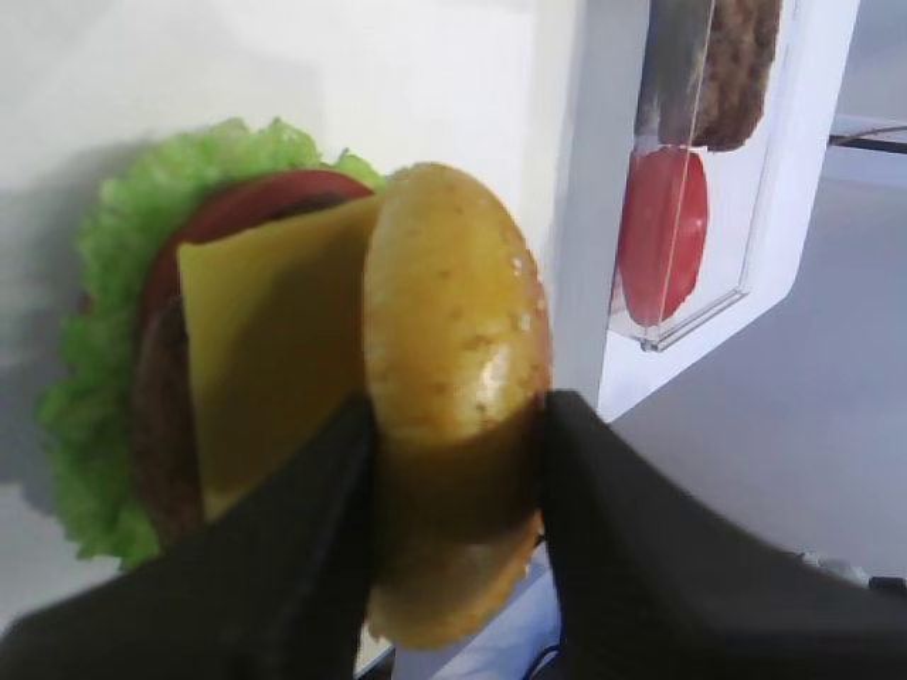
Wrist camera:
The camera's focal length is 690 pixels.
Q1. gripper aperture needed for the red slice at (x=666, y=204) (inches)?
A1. 1.5 in or so.

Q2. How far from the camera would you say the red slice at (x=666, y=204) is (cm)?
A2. I'd say 29.4 cm.

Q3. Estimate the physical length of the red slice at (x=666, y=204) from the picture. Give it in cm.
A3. Estimated 7.9 cm.

